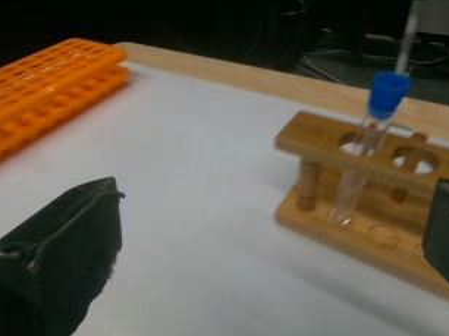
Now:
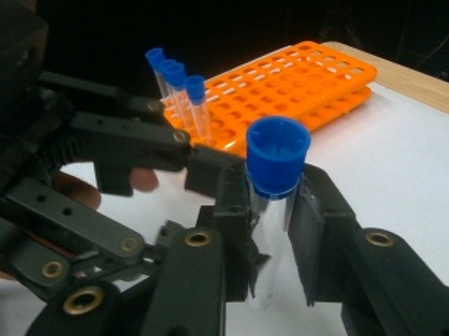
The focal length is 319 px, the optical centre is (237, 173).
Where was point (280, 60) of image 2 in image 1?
[42, 57]
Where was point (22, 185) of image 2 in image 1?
out of view
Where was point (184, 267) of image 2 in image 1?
on the gripper
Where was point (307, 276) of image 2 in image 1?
on the gripper
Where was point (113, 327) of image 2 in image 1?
on the gripper
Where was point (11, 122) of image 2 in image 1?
out of view
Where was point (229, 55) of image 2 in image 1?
hidden
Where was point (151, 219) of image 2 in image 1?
out of view
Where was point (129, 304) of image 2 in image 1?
on the gripper
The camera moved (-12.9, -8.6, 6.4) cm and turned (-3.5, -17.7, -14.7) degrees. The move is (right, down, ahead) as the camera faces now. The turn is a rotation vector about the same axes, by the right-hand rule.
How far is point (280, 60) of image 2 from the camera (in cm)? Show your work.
Same point in image 1: (42, 57)
Lens distortion: small
Corrected for the turn = (42, 57) rotated by (3.5, 17.7, 14.7) degrees = (188, 19)
Shift in x = 188 - 280 = -92 px
Pixels from centre = 188 - 237 = -49 px
Depth = (focal length * move right - pixels from centre * move ahead) / shift = (319 * (-12.9) - (-49) * 6.4) / (-92) = (-4115.1 - (-313.6)) / (-92) = -3801.5 / (-92) = 41.3 cm
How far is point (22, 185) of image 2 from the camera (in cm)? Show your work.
Same point in image 1: out of view, so can't triangulate
Estimated depth ~ 11.8 cm
